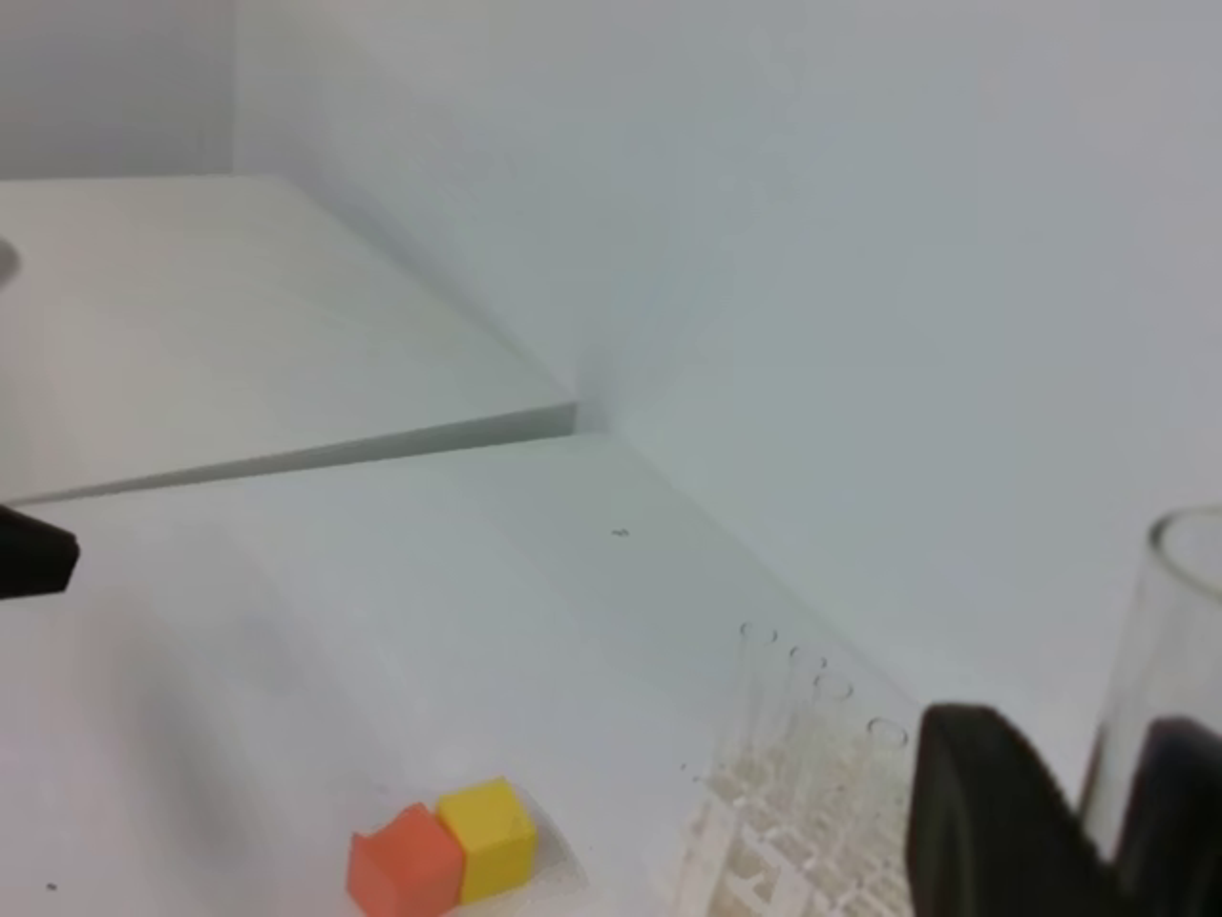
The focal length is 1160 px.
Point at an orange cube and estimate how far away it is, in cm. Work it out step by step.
Location: (405, 870)
Opposite edges: (350, 860), (463, 860)
Apparent size = 463 − 350 = 113 px
Actual size ≈ 3.7 cm
Distance = focal length × actual size / apparent size = 1160 × 3.7 / 113 = 38.0 cm
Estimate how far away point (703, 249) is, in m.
0.642
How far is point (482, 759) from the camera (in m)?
0.475
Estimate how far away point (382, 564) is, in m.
0.573
